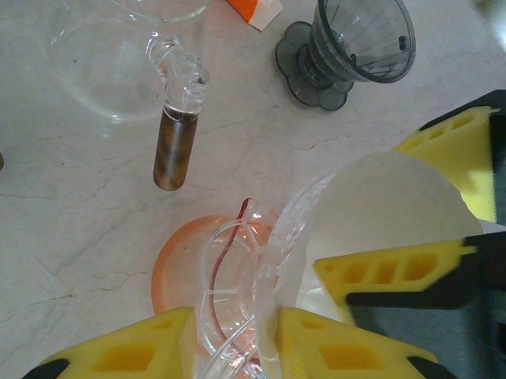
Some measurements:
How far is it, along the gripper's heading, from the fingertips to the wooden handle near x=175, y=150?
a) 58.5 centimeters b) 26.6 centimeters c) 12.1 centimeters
c) 12.1 centimeters
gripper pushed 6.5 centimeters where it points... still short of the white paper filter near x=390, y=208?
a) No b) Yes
a) No
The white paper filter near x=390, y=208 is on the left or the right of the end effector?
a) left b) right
b) right
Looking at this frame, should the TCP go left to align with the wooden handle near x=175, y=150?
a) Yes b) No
a) Yes
